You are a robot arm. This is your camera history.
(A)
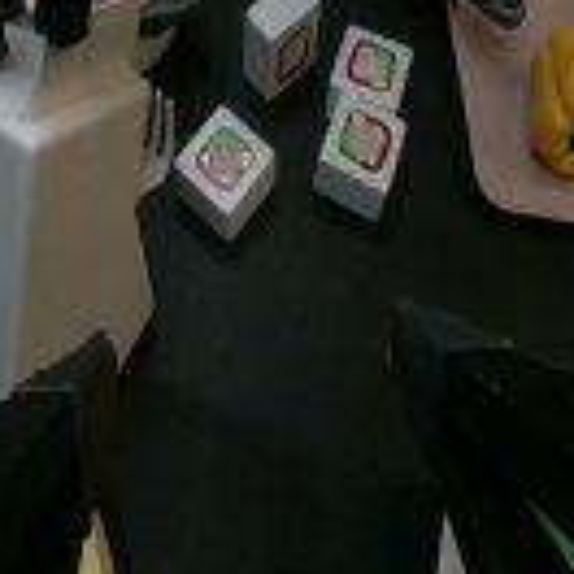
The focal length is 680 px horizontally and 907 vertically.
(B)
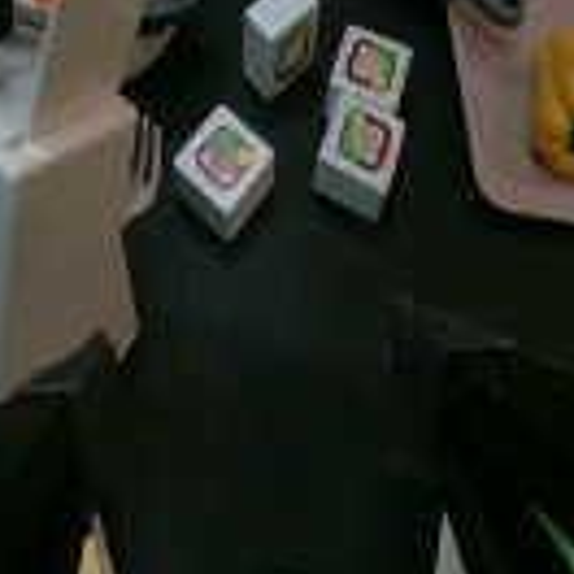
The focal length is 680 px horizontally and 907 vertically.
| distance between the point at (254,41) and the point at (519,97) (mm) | 152 |
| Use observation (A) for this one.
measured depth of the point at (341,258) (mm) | 335 |
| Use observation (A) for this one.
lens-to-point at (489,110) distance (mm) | 379 |
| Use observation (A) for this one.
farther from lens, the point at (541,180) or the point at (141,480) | point at (541,180) |
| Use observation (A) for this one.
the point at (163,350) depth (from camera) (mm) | 310 |
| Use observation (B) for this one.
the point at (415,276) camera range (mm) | 337 |
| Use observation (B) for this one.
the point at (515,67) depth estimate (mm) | 395 |
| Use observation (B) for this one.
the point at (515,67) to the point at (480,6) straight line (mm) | 34 |
